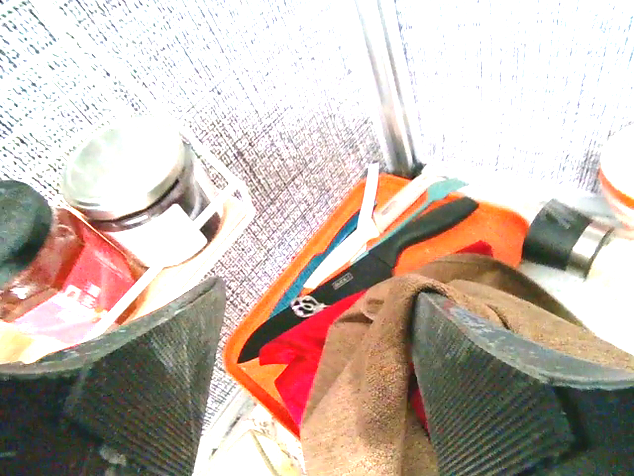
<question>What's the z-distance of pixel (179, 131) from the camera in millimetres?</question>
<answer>207 mm</answer>
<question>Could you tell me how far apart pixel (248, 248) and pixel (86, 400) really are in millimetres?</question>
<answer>355 mm</answer>
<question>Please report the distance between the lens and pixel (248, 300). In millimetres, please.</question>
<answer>440 mm</answer>
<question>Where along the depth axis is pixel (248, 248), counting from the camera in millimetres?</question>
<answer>417 mm</answer>
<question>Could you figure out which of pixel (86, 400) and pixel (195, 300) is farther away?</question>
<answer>Pixel (195, 300)</answer>
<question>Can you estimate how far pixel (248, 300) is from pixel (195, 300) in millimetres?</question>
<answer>329 mm</answer>
